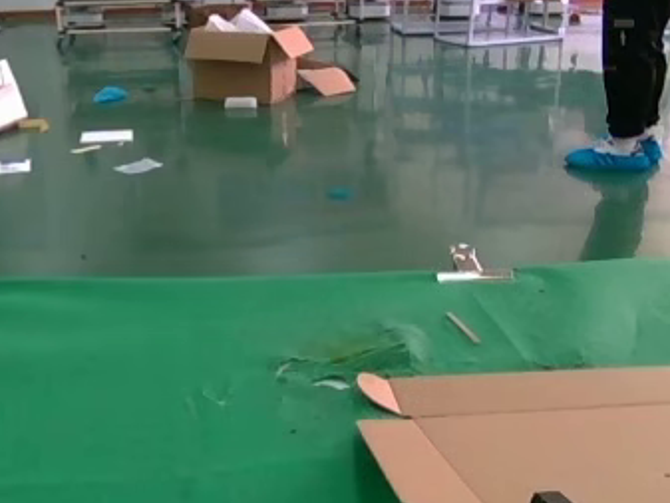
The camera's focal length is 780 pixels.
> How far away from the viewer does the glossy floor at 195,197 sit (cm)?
Somewhere near 299 cm.
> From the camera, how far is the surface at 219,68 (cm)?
The depth is 412 cm.
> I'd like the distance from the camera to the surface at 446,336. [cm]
About 74 cm.
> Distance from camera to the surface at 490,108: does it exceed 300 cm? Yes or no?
yes
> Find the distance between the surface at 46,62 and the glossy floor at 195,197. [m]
2.51 m or so.
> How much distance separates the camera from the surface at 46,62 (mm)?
That's 4850 mm.
